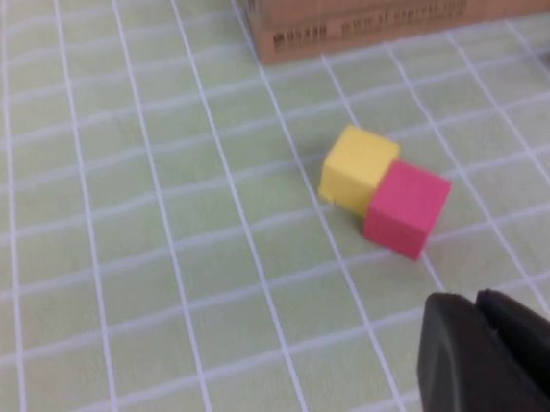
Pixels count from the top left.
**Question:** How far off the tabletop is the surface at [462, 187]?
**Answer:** 0.0cm

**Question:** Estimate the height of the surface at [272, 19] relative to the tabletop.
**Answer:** 4.8cm

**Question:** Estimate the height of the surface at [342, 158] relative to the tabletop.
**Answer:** 3.6cm

